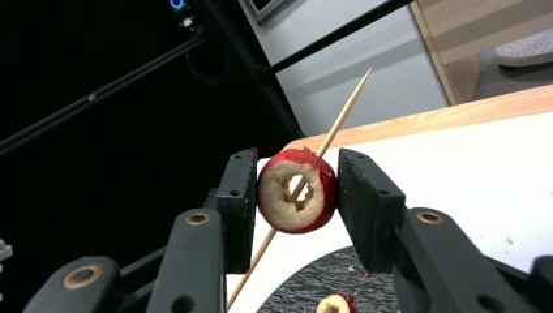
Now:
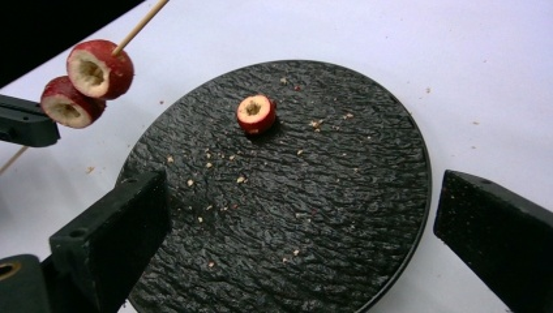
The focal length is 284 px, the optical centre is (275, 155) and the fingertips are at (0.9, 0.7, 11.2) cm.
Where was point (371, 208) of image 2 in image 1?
out of view
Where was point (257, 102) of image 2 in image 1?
[333, 303]
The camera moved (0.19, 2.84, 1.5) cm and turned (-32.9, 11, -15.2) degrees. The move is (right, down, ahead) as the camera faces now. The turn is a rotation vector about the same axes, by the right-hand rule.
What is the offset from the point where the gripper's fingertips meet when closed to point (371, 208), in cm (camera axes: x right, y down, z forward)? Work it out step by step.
Same point in image 1: out of view, so can't triangulate
Estimated depth: about 15.8 cm
Right of the camera = (x - centre x) * depth / focal length = (371 - 275) * 15.8 / 284 = 5.3 cm
Down from the camera = (y - centre y) * depth / focal length = (208 - 155) * 15.8 / 284 = 2.9 cm
Offset = (right, down, depth) - fingertips = (5.3, 2.9, 15.8) - (0.9, 0.7, 11.2) = (4.4, 2.2, 4.6) cm
Between the fingers? no
